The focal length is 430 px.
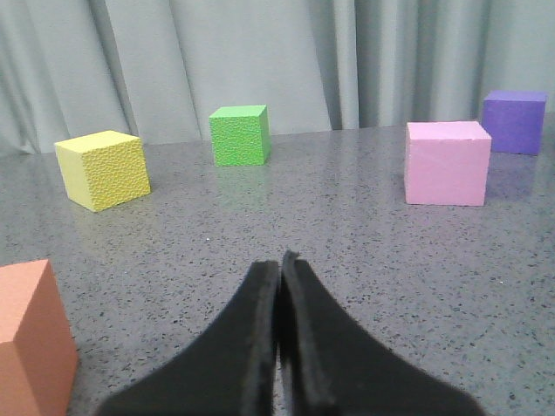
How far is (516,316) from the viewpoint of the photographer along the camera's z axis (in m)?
0.238

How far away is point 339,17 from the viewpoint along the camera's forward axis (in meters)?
0.584

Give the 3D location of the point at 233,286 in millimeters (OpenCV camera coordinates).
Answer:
(-29, 51, 281)

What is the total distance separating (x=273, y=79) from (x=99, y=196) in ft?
1.023

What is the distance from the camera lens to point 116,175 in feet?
1.357

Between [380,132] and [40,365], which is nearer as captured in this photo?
[40,365]

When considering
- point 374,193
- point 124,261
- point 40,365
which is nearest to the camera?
point 40,365

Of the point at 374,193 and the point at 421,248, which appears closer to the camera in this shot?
the point at 421,248

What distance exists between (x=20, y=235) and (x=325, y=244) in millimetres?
264

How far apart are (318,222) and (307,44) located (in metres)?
0.337

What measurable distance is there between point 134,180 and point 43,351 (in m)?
0.265

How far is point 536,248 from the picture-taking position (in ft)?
0.977

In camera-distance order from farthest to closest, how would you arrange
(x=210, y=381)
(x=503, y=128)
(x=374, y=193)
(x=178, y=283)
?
(x=503, y=128)
(x=374, y=193)
(x=178, y=283)
(x=210, y=381)

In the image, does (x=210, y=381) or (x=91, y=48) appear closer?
(x=210, y=381)

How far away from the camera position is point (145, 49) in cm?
57.2

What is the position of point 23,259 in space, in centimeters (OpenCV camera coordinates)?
(-19.6, 4.0, 33.7)

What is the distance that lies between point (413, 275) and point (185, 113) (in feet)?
1.447

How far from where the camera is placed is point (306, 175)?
46.4cm

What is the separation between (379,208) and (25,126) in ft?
1.742

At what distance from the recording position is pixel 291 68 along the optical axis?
1.978 feet

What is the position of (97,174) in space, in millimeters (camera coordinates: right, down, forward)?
(-168, -31, 400)

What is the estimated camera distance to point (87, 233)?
37.0 centimetres

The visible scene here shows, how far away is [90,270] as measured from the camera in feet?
1.025
